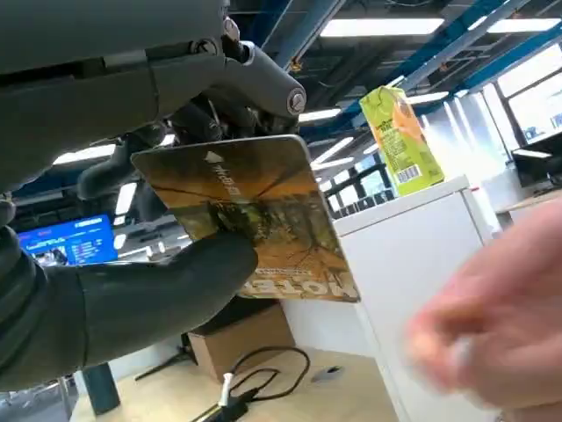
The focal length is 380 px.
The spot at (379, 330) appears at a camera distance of 37.2 cm.
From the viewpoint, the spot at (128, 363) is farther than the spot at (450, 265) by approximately 97.7 cm.
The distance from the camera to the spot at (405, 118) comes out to 43.9 cm.
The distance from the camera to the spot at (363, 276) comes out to 37.9 cm.
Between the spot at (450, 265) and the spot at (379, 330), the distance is 11.6 cm.
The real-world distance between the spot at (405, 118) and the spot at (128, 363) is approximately 136.3 cm.
